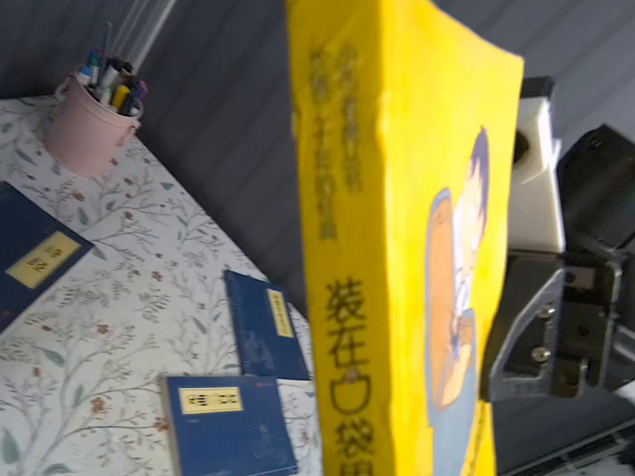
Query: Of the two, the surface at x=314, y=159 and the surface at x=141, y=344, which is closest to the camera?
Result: the surface at x=314, y=159
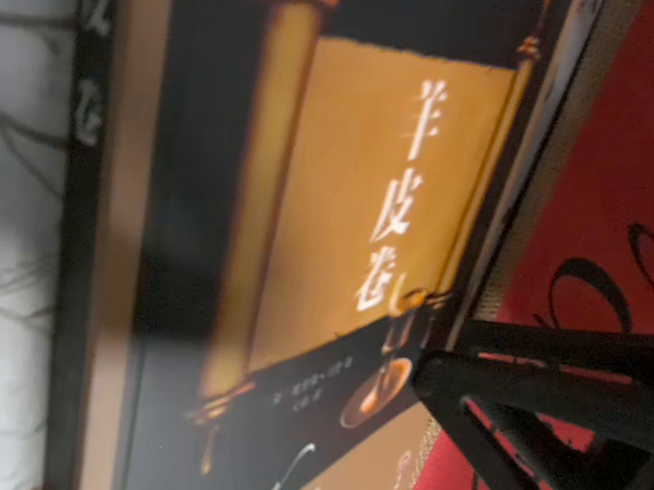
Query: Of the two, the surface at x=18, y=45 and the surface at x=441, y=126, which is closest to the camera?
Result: the surface at x=18, y=45
